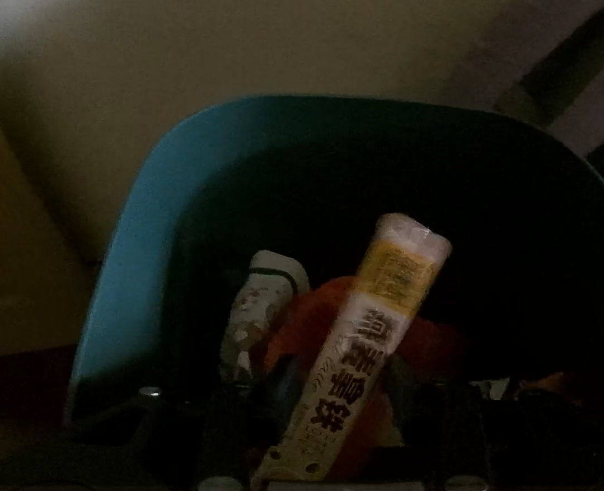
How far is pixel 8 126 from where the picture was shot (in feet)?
1.55

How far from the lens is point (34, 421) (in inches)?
27.16

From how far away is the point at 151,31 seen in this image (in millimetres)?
401

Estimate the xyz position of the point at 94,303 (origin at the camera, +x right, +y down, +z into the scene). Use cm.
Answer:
(-6.8, 1.8, 12.5)

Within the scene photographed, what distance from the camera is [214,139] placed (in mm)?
195

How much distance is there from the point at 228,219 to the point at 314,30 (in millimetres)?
275

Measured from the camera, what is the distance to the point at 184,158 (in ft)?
0.61

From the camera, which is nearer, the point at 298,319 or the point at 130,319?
the point at 130,319

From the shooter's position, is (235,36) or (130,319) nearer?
(130,319)

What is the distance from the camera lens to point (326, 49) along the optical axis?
0.42 meters

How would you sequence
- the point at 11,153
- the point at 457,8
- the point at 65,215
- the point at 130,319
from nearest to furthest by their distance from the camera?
1. the point at 130,319
2. the point at 457,8
3. the point at 11,153
4. the point at 65,215

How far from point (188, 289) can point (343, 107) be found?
0.402ft

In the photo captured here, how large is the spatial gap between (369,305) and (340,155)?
106mm

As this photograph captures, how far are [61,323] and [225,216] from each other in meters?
0.69

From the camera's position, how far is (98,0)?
0.36 meters

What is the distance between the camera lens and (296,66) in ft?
1.45

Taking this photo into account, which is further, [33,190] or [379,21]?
[33,190]

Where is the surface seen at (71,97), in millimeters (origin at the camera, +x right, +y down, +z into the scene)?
(-300, -190, 460)

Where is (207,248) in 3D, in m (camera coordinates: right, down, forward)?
(-0.053, 0.001, 0.233)

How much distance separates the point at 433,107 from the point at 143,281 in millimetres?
157

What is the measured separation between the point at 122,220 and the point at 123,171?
1.571 ft

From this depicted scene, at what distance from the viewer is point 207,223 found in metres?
0.23

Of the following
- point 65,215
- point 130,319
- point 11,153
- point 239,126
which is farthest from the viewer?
point 65,215
